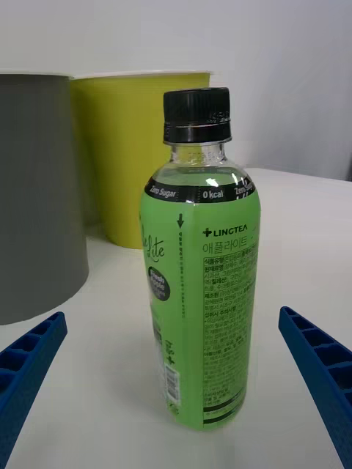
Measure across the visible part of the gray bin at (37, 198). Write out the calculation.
Actual span ≈ 22.8 cm
Edges: (44, 75), (44, 312)
Apparent span = 312 − 75 = 237 px
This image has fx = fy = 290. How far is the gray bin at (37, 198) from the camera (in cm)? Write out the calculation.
Depth = focal length × actual span / apparent span = 290 × 22.8 / 237 = 27.9 cm
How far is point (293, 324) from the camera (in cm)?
12.2
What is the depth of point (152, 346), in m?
0.263
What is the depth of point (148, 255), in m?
0.151
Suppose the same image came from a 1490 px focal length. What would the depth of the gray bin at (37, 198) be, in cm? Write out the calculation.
Depth = focal length × actual span / apparent span = 1490 × 22.8 / 237 = 143.3 cm
